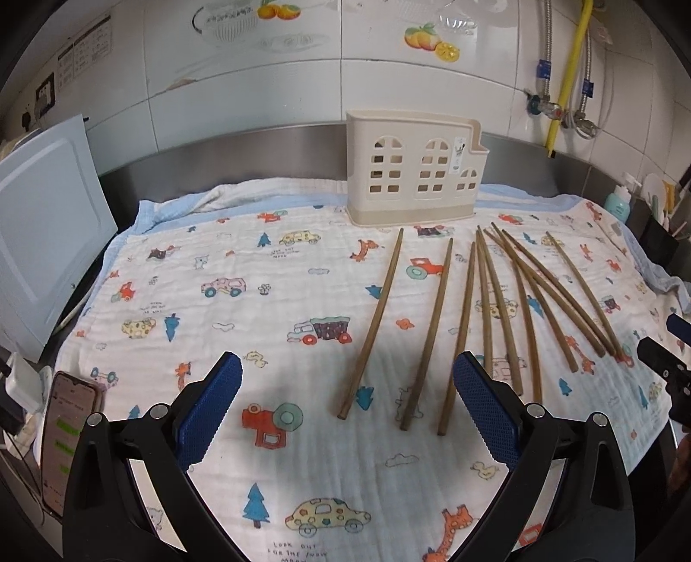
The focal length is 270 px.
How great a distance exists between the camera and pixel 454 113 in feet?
1.240

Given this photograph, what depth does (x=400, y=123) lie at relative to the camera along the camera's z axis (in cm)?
25.0

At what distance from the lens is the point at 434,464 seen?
139 mm

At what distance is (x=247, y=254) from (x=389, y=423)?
0.238 metres

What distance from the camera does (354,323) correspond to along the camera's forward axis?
0.229 metres

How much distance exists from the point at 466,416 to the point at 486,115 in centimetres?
49.2

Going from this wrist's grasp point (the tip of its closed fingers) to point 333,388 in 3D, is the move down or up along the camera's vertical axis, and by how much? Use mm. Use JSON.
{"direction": "down", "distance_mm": 45}

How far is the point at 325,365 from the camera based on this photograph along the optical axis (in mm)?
198

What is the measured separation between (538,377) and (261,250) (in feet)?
1.050

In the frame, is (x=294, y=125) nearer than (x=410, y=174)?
No

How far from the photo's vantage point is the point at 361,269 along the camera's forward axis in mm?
280

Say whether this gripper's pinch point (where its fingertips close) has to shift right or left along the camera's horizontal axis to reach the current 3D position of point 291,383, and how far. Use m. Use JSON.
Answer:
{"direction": "left", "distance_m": 0.043}

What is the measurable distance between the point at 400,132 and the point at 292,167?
20.2 centimetres

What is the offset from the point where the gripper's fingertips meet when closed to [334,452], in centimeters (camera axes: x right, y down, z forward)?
(-0.9, 7.9, 1.8)

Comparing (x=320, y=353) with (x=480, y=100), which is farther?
(x=480, y=100)

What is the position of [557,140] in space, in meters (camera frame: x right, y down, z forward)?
(0.479, -0.320, 0.404)

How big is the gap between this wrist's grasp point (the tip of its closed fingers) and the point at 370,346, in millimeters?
84

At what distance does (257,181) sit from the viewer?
0.379 m

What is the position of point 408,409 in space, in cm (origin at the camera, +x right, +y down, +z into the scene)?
(4.3, 9.2, 17.1)

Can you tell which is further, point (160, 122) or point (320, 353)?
point (160, 122)

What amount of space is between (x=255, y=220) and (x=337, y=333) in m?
0.223

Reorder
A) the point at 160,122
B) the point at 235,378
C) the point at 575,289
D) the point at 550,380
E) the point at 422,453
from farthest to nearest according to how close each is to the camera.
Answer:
the point at 160,122 > the point at 575,289 > the point at 550,380 > the point at 422,453 > the point at 235,378

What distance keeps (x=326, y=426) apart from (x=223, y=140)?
40.9 cm

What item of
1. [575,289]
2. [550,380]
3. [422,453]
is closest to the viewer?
[422,453]

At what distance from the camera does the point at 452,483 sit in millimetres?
127

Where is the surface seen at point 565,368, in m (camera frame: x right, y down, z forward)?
(0.205, 0.084, 0.179)

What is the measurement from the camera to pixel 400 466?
5.53 inches
